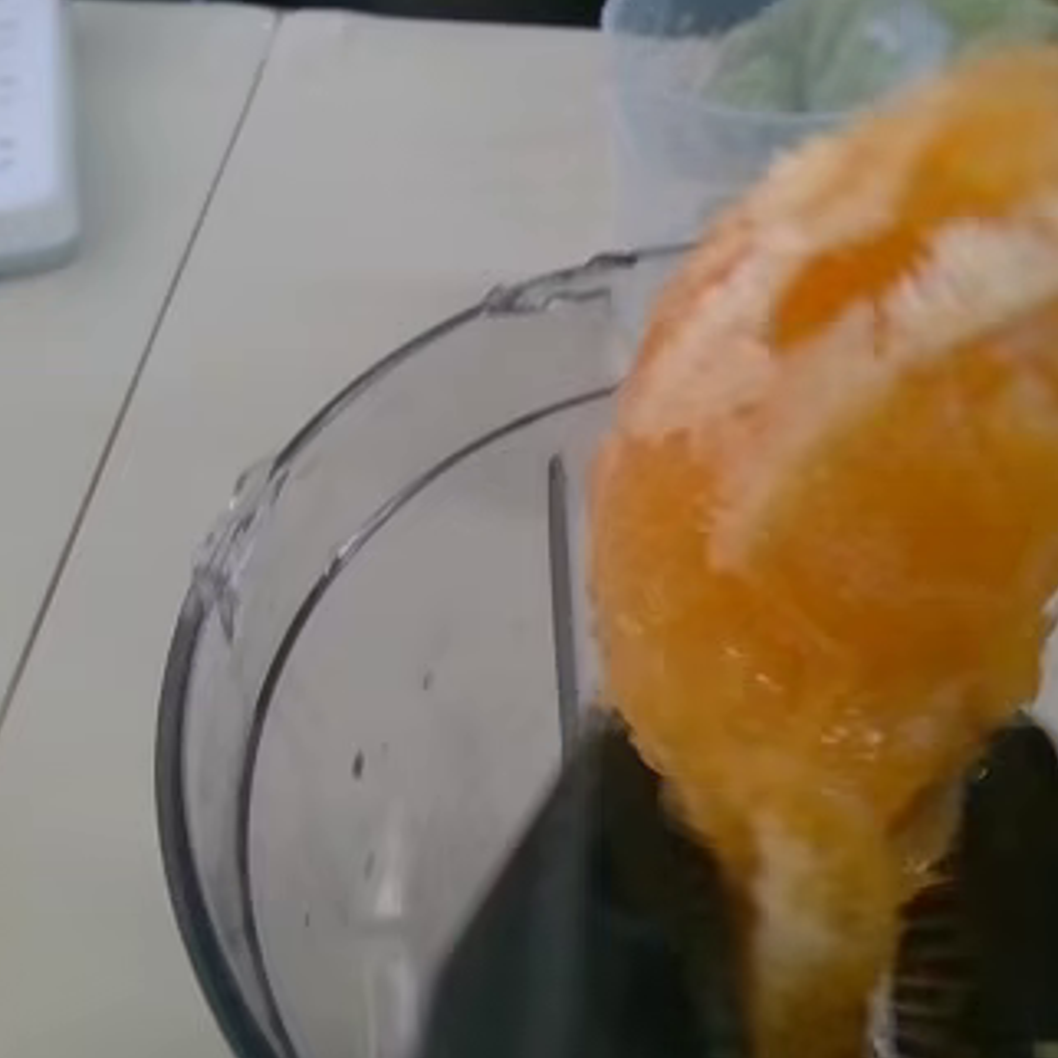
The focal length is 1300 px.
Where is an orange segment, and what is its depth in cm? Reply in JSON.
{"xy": [855, 478], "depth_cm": 6.1}
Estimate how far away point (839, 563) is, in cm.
6.2
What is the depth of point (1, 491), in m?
0.354
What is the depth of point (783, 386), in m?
0.063
